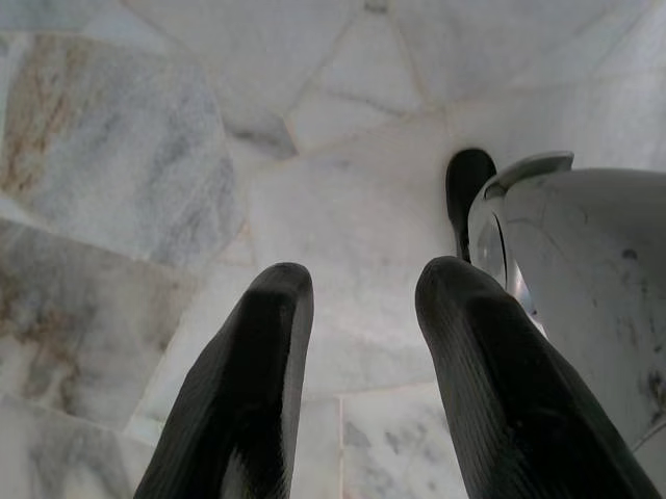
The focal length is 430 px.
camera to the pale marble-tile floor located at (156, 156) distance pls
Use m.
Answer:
approx. 0.683 m
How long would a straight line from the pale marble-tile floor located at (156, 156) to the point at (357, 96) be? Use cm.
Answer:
approx. 33.6 cm
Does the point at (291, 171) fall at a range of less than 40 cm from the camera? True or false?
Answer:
false
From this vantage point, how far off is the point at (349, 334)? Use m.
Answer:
approx. 0.687 m
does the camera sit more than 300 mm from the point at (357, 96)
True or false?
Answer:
true
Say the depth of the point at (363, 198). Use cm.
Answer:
approx. 64.9 cm
